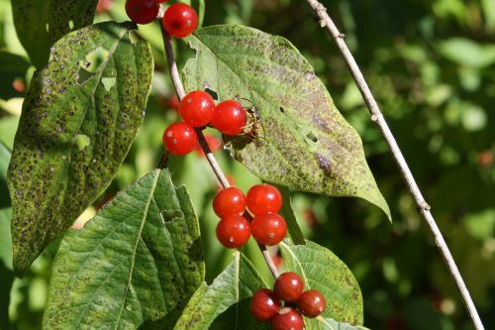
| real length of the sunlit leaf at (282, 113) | 2.0 inches |
